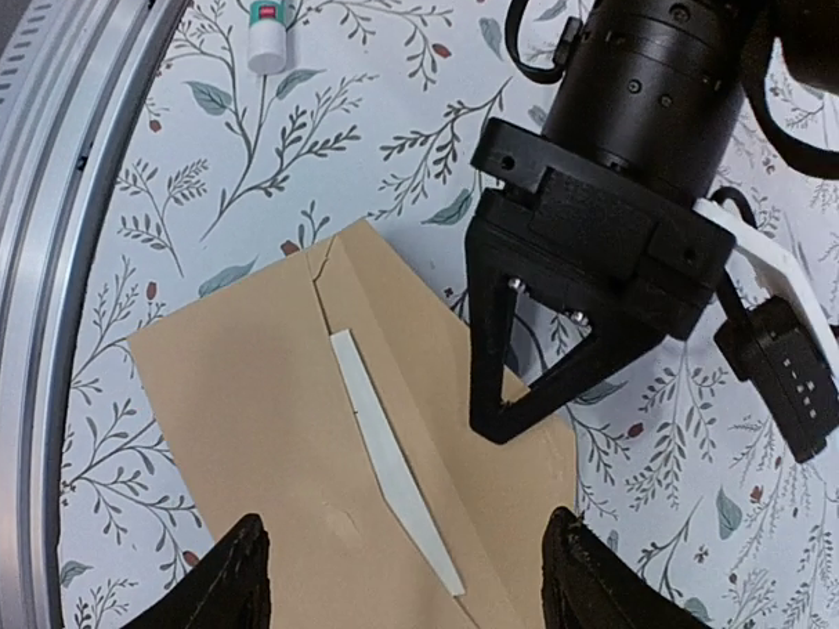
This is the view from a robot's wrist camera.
In the camera image, which side of the envelope, left or right, is the one nearer the gripper? -> Right
When shrinking the frame from the left edge only, which survives the crop longest, the letter or the envelope? -> The letter
